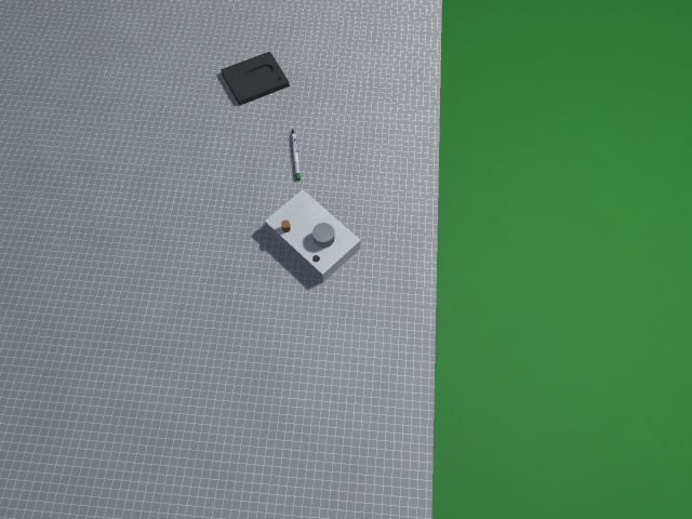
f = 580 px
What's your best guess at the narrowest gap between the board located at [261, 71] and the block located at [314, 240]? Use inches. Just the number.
8.2

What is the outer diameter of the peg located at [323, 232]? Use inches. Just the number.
1.2

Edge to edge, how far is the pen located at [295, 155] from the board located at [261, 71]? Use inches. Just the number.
3.3

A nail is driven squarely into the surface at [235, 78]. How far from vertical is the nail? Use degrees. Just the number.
0

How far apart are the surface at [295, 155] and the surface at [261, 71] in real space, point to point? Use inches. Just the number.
7.2

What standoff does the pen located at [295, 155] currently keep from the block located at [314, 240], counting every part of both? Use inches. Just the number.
1.3

